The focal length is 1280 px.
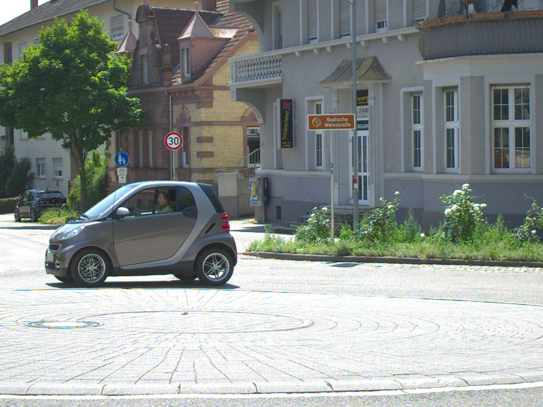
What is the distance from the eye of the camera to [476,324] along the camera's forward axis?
44.4 ft

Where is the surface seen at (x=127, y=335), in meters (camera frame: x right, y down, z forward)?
(-1.34, 1.21, 11.86)

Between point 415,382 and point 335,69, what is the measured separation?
31.2m

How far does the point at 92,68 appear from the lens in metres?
53.5

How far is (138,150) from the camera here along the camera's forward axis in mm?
51280

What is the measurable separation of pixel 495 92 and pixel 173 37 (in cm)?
2677

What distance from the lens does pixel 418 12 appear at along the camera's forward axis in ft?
116

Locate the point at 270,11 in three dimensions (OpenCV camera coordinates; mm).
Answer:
(-53, -6775, 45432)

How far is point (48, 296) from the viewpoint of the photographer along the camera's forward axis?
16.2 metres

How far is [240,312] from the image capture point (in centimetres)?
1448

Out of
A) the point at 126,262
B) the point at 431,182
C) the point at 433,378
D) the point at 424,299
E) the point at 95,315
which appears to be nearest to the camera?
the point at 433,378

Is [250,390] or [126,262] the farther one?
[126,262]

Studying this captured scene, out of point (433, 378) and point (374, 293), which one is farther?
point (374, 293)

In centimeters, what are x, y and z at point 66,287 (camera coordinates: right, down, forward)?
(-294, 119, 1833)

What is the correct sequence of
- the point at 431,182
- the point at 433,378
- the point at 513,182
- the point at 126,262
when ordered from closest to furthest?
the point at 433,378 → the point at 126,262 → the point at 513,182 → the point at 431,182

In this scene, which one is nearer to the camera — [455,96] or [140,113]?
[455,96]

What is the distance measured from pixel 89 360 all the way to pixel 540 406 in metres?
3.59

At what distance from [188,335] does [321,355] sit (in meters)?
1.96

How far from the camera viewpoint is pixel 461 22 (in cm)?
3194

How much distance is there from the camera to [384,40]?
3689 cm

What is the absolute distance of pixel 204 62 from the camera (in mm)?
52697

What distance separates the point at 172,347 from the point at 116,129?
45276mm

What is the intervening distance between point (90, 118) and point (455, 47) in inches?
960
